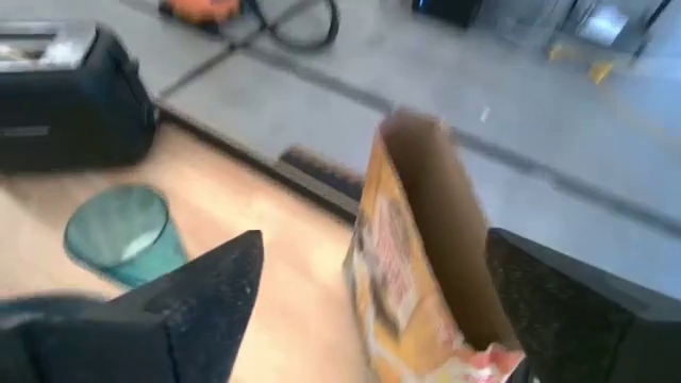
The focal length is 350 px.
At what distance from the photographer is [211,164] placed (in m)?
0.583

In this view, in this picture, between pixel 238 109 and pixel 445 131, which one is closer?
pixel 445 131

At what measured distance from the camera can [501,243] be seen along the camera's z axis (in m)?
0.098

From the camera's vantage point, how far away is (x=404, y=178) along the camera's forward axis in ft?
0.995

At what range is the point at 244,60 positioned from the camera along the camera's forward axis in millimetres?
2375

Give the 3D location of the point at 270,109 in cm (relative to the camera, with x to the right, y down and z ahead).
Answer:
(-39.9, -47.5, 205.8)

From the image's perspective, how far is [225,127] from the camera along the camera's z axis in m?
1.956

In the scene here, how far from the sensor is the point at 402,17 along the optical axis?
9.176 feet

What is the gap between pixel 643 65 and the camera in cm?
237.6

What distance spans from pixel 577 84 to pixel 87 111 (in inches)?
104.79

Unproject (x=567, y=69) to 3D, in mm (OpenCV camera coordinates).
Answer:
(1571, -812, 2332)

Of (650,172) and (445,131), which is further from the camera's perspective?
(650,172)

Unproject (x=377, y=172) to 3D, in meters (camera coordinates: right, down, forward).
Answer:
(0.031, -0.012, 0.269)

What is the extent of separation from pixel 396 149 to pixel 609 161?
6.843ft

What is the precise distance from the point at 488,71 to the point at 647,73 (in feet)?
3.537

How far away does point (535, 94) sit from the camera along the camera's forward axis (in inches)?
85.26

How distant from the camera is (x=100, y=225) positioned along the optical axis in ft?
1.126

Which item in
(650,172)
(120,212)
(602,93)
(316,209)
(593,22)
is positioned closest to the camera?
(120,212)

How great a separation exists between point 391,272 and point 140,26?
3.076 metres

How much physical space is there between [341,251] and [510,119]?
189.0cm

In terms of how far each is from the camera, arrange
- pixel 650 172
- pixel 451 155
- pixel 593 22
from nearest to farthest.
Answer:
pixel 451 155, pixel 650 172, pixel 593 22

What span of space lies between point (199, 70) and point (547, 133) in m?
2.186

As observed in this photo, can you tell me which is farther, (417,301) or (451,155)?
(451,155)
